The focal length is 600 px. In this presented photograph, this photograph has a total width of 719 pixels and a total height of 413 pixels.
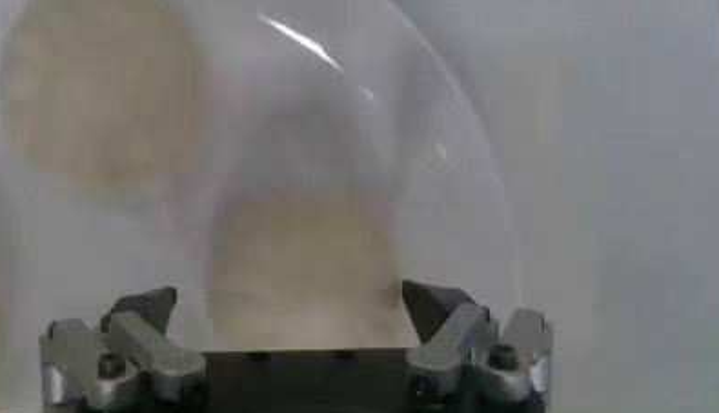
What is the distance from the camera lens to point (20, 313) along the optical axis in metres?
0.220

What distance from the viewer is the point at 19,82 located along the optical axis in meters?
0.222

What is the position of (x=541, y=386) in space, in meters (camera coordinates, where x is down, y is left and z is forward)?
(0.045, -0.045, 0.161)

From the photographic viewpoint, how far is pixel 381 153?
26.6 centimetres

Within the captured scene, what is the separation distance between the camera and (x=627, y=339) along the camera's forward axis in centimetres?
30.5

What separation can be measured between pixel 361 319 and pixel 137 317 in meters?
0.110

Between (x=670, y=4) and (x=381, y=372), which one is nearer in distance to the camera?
(x=381, y=372)

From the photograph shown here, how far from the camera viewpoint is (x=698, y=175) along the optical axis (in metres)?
0.327

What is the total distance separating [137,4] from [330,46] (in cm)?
8.4

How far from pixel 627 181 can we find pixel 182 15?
227mm

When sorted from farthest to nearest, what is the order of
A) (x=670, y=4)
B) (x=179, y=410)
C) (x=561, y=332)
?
1. (x=670, y=4)
2. (x=561, y=332)
3. (x=179, y=410)

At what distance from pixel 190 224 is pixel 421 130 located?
10.7cm

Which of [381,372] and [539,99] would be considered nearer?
[381,372]

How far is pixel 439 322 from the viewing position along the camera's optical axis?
0.200m

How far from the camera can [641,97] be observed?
1.056 ft

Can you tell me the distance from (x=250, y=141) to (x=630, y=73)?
0.655ft

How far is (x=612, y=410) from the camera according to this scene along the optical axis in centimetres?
29.9

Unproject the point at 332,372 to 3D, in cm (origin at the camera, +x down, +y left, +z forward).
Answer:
(4.2, 0.7, 15.6)

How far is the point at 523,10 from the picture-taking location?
306mm

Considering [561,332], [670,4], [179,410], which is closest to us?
[179,410]

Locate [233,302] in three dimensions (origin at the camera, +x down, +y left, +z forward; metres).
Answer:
(0.040, 0.052, 0.246)

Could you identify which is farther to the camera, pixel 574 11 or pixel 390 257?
pixel 574 11

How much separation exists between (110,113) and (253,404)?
14.9 centimetres
